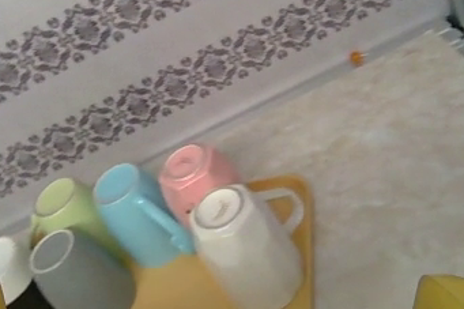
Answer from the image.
<question>Quick one: is the white mug at (x=246, y=247) right or left of the gripper in the frame?</question>
<answer>right</answer>
<question>Would the pink mug at (x=195, y=169) remain out of reach after the fingertips travel 24cm straight toward it? Write 1 for yes and 0 for no.</question>
<answer>1</answer>
<question>Moving 20cm along the pointing direction, do the gripper's fingertips undershoot the white mug at (x=246, y=247)? Write 1 for yes and 0 for no.</question>
<answer>1</answer>
